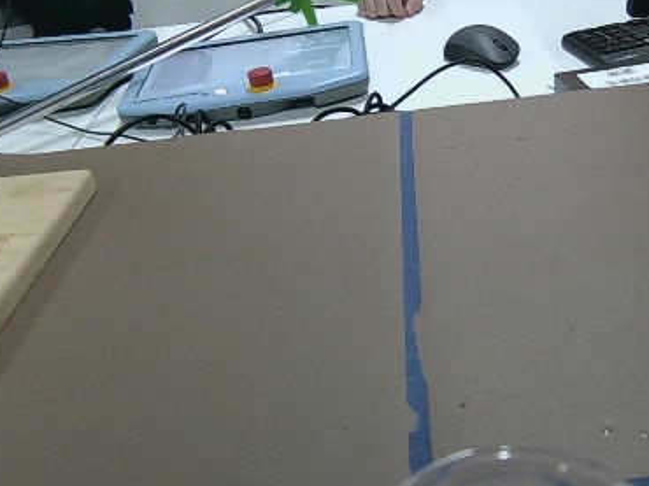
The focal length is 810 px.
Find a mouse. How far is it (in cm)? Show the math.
Pixel: (481, 44)
Edges: (448, 38), (518, 52)
Apparent size = √((518 - 448)² + (52 - 38)²) = 71 px
Actual size ≈ 9.3 cm
Distance from the camera = focal length · actual size / apparent size = 810 · 9.3 / 71 = 106.1 cm
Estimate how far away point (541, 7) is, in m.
1.21
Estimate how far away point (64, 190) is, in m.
0.57
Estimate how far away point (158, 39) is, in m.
1.23
